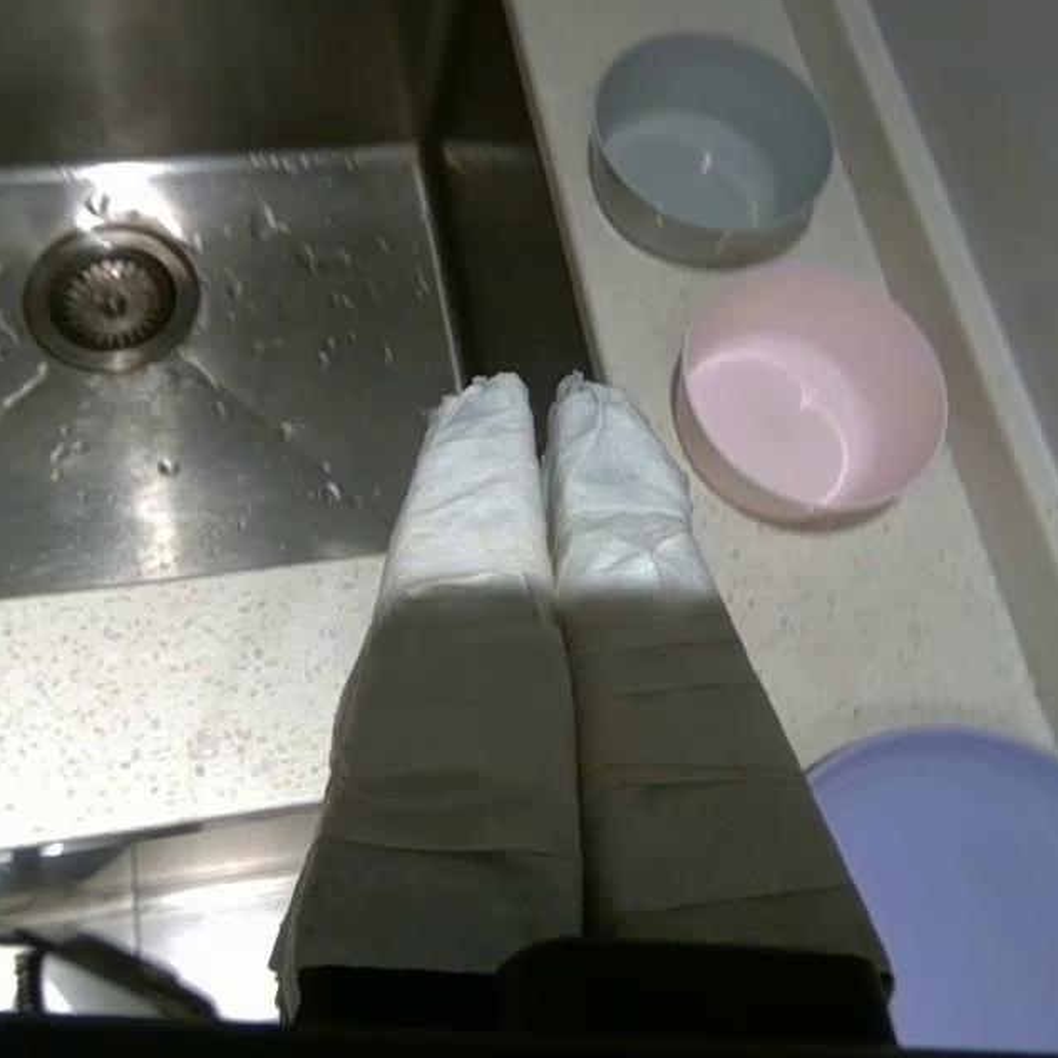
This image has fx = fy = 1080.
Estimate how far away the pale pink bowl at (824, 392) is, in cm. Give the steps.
True size ≈ 11.9 cm
Endpoints: (678, 392), (946, 392)
Size in the image = 946 - 678 = 268 px
Distance from the camera = focal length * true size / size in the image = 1080 * 11.9 / 268 = 48.0 cm
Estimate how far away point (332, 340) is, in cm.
75.4
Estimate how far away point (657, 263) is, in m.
0.541
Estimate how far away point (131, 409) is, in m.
0.721
